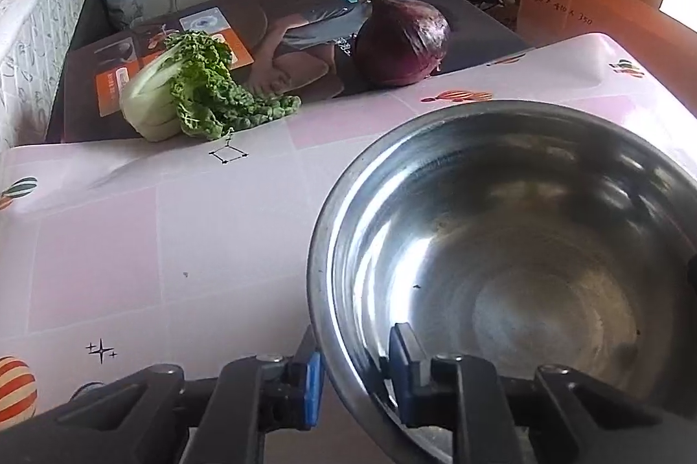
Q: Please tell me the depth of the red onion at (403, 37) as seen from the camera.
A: 0.427 m
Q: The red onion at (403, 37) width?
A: 0.084 m
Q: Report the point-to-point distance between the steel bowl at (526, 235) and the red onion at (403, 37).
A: 0.300 m
